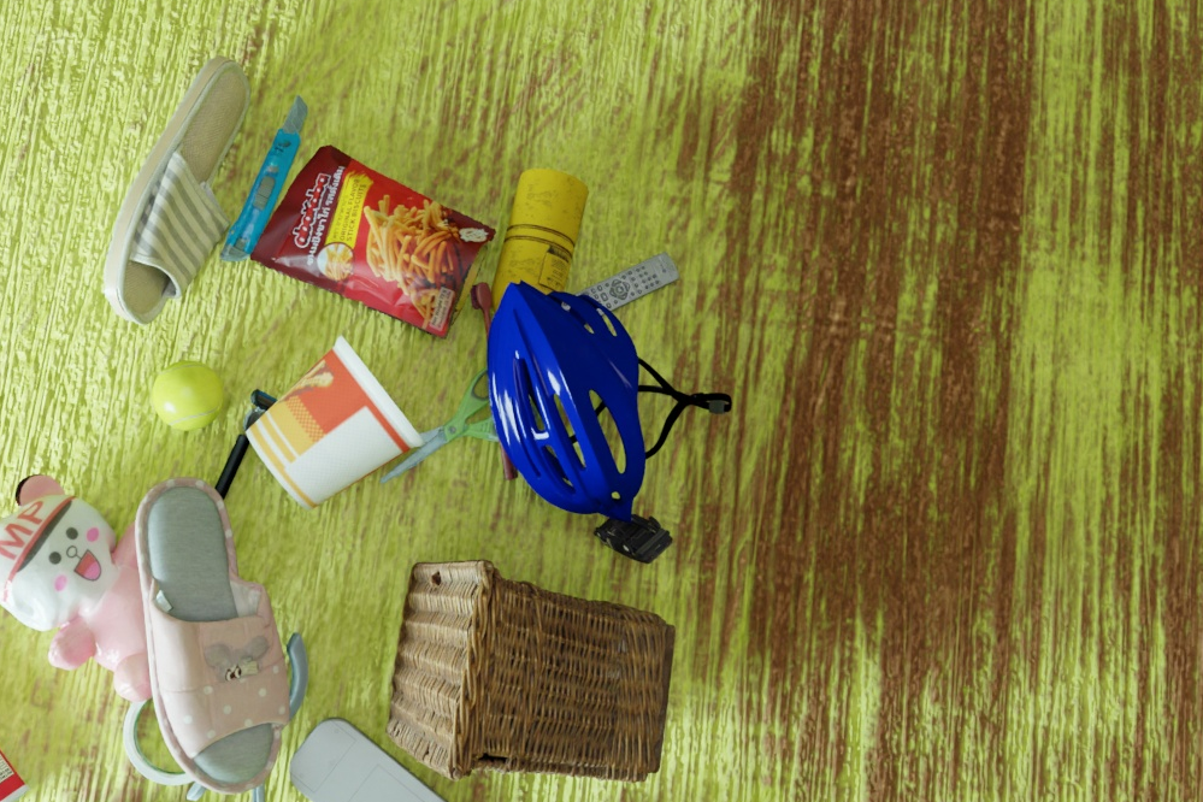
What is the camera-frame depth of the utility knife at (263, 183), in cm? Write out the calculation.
Edge pixels: (306, 105), (229, 262)
Physical span across the view ~ 17.2 cm
Span in pixels = sqrt((306 - 229)**2 + (262 - 105)**2) = 175 px
Focal length ~ 1100 px
Distance = focal length * physical span / span in pixels = 1100 * 17.2 / 175 = 108.1 cm
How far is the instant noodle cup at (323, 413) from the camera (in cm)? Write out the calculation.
Edge pixels: (272, 475), (383, 387)
Physical span across the view ~ 12.9 cm
Span in pixels = sqrt((383 - 272)**2 + (475 - 387)**2) = 142 px
Distance = focal length * physical span / span in pixels = 1100 * 12.9 / 142 = 99.9 cm
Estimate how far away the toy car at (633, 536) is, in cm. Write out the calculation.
Edge pixels: (594, 535), (671, 535)
Physical span across the view ~ 7.1 cm
Span in pixels = 671 - 594 = 77 px
Distance = focal length * physical span / span in pixels = 1100 * 7.1 / 77 = 101.4 cm
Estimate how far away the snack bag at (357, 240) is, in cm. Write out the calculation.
Edge pixels: (275, 207), (461, 301)
Physical span across the view ~ 20.4 cm
Span in pixels = sqrt((461 - 275)**2 + (301 - 207)**2) = 208 px
Distance = focal length * physical span / span in pixels = 1100 * 20.4 / 208 = 107.9 cm
